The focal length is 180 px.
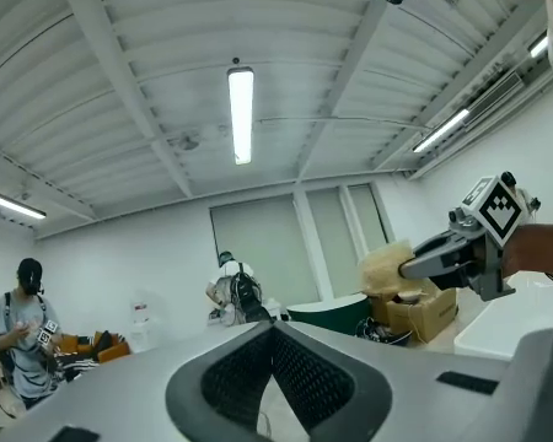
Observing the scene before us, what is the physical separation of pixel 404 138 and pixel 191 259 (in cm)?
429.5

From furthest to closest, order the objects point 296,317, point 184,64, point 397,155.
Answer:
point 397,155 → point 296,317 → point 184,64

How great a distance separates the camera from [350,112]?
7.374 feet

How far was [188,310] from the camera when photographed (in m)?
2.64

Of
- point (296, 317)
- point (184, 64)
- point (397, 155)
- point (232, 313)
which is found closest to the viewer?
point (184, 64)

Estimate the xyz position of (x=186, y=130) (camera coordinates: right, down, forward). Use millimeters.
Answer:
(-891, -911, 1644)

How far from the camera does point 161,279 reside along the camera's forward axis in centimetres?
271.6

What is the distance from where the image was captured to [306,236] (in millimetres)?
3374

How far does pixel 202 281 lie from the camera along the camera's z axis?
283.4 centimetres

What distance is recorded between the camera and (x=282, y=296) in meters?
3.09

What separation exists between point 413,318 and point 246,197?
3.17 meters

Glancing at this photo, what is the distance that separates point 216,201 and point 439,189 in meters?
5.34

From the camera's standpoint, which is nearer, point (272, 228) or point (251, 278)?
point (251, 278)

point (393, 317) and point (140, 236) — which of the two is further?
point (140, 236)

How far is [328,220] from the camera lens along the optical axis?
11.909 feet

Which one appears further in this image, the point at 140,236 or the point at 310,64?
the point at 140,236

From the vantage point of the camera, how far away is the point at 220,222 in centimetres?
331.4

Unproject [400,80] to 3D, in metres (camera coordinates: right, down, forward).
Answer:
(1.520, -1.738, 1.748)

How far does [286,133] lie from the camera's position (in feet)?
8.03

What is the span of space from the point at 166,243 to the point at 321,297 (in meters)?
2.89

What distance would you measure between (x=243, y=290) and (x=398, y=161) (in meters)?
4.38

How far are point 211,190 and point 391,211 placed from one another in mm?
3787

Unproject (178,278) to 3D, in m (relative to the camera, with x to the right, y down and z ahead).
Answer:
(-1.622, 0.946, 2.778)
